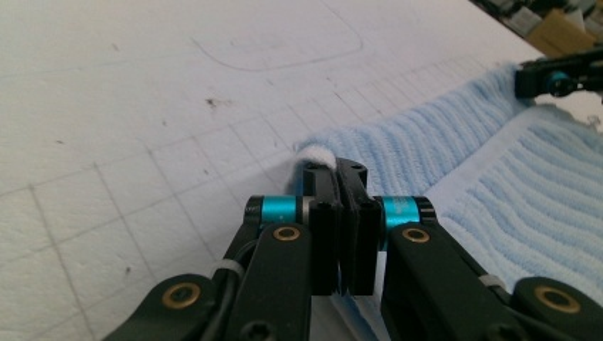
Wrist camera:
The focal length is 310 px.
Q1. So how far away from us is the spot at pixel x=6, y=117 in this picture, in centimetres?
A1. 11.6

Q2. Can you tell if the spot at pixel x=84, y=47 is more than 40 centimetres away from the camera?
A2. Nope.

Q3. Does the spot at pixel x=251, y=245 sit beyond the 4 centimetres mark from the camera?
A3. Yep.

